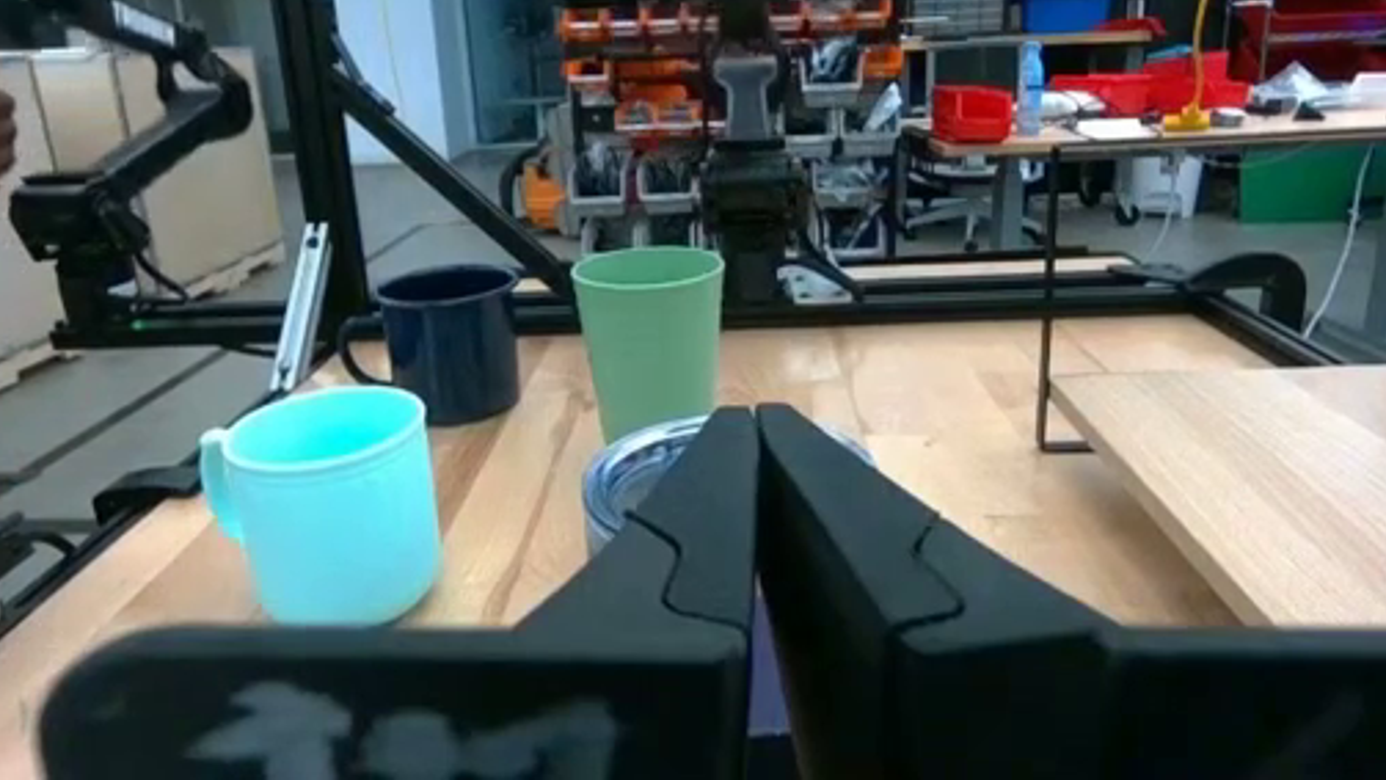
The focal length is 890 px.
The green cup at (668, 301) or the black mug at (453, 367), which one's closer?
The nearer one is the green cup.
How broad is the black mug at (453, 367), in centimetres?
8.2 cm
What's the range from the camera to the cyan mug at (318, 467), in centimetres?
35.5 cm, roughly.
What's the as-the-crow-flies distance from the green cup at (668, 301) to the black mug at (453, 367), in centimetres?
About 19.4 cm.
